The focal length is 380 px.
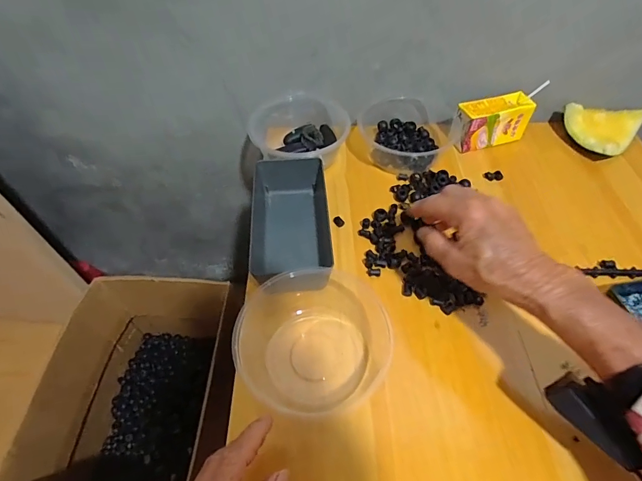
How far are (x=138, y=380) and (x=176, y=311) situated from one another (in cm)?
17.5

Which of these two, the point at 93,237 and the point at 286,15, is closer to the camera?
the point at 286,15

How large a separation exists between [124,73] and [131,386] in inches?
25.09

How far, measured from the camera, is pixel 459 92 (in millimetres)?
591

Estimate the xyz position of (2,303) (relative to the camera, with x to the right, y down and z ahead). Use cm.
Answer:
(-81.9, 16.3, 97.8)

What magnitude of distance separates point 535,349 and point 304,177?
34.0 centimetres

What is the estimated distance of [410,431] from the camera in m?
0.345

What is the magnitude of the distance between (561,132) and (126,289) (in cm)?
86.2

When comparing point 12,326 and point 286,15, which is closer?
point 286,15

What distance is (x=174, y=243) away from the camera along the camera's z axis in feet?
3.057

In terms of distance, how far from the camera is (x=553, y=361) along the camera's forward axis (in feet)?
1.236

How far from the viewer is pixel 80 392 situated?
0.673m

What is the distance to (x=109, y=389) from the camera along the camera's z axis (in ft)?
2.664

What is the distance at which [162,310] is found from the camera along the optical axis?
0.846 m

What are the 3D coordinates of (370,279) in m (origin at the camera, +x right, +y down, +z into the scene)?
(0.058, 0.047, 0.450)

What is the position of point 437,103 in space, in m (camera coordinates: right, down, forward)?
(0.186, -0.219, 0.608)

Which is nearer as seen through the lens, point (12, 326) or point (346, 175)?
point (346, 175)

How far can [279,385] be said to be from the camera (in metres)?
0.368

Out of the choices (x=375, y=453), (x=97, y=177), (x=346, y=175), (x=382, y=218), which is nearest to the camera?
(x=375, y=453)

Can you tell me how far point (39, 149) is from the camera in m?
0.702

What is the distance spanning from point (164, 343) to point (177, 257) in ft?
0.692

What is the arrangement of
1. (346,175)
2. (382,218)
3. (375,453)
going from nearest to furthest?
1. (375,453)
2. (382,218)
3. (346,175)

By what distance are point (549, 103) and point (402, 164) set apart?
0.886 feet
